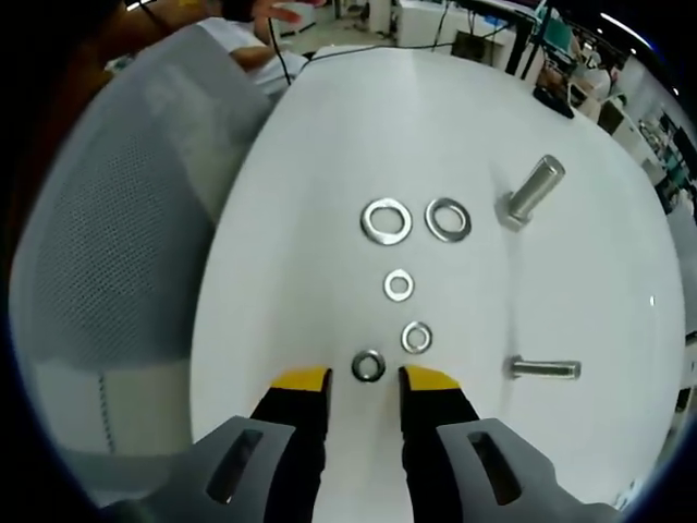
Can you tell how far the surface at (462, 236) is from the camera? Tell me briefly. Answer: The depth of the surface at (462, 236) is 14.6 cm.
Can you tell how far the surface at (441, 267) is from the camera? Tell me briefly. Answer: The depth of the surface at (441, 267) is 14.0 cm.
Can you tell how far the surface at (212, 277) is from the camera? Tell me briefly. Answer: The depth of the surface at (212, 277) is 14.2 cm.
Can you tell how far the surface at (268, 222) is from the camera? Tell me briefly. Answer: The depth of the surface at (268, 222) is 15.4 cm.
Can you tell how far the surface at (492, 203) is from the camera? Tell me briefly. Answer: The depth of the surface at (492, 203) is 15.6 cm.
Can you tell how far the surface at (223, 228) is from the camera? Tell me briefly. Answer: The depth of the surface at (223, 228) is 15.5 cm.
